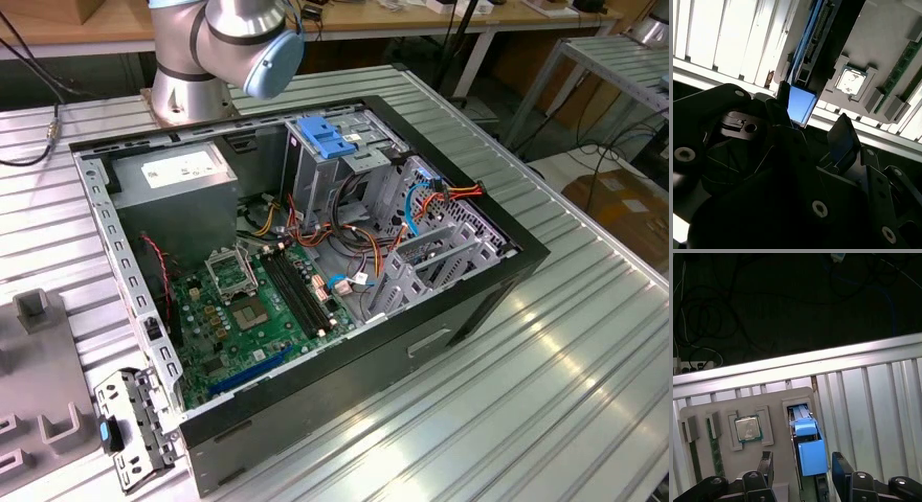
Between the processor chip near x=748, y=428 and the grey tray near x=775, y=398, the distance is 6.0 cm.
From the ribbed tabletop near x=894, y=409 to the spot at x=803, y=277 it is 102.4 cm.
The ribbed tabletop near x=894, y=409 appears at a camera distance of 32.5 cm.
